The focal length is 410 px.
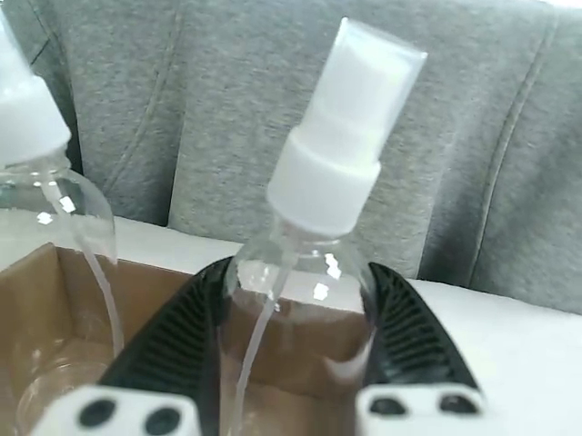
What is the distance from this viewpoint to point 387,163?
0.809 feet

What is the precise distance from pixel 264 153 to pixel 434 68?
11.1 cm

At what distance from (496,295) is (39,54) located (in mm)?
377

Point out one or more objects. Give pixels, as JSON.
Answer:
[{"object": "clear plastic bottle", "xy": [291, 291]}]

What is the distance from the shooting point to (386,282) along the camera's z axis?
0.12 meters

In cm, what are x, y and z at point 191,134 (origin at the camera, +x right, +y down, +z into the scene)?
(-7.2, -5.6, 27.3)

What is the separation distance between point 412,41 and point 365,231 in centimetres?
11.6

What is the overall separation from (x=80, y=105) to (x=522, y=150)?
0.31m

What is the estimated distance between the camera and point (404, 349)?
0.301ft

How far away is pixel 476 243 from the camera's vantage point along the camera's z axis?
0.28 meters

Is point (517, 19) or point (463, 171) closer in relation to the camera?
point (517, 19)

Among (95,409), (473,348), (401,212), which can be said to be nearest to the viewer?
(95,409)

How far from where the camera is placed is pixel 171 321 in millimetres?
101

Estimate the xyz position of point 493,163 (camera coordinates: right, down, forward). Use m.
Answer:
(0.124, -0.036, 0.264)

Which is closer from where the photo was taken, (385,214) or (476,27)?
(476,27)

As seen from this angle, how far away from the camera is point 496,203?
0.888ft

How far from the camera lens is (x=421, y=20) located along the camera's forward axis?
0.689 ft

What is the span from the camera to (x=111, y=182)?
0.33 m
